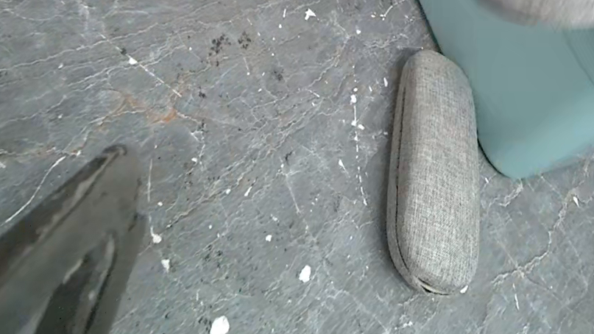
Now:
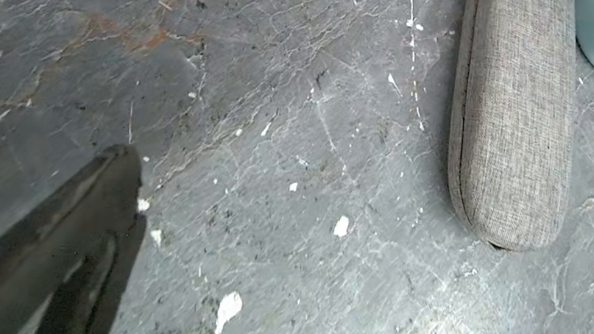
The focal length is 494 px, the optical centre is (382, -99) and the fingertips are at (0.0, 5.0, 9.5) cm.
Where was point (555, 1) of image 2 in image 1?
[460, 104]
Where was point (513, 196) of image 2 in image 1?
[436, 237]
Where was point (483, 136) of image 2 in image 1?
[412, 192]
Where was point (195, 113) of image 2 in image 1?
[196, 173]
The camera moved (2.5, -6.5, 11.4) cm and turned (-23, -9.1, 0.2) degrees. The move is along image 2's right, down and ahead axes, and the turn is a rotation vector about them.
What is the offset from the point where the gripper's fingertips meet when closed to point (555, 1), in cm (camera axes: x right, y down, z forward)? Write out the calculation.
Same point in image 1: (460, 104)
Lens distortion: small, but non-square pixels can throw off triangulation
Depth by eye: about 28.0 cm
Right of the camera: about 9.8 cm
Down from the camera: about 5.3 cm
Offset = (right, down, depth) - fingertips = (9.8, 5.3, 28.0) - (0.0, 5.0, 9.5) = (9.8, 0.3, 18.5) cm
Between the fingers? no
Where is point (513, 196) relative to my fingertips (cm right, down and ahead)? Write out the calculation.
Same point in image 1: (436, 237)
Lens distortion: small
Without the rotation = (436, 237) rotated by (23, 9.1, -0.2) degrees = (504, 4)
Disparity in y = 4 - 196 = -192 px
Pixels from centre = 4 - (-99) = 103 px
Depth = (focal length * move down - pixels from centre * move ahead) / disparity = (494 * (-6.5) - 103 * 11.4) / (-192) = (-3211 - 1174.2) / (-192) = -4385.2 / (-192) = 22.8 cm
Right of the camera: about 6.1 cm
Down from the camera: about 12.7 cm
Offset = (right, down, depth) - fingertips = (6.1, 12.7, 22.8) - (0.0, 5.0, 9.5) = (6.1, 7.7, 13.3) cm
Between the fingers? no
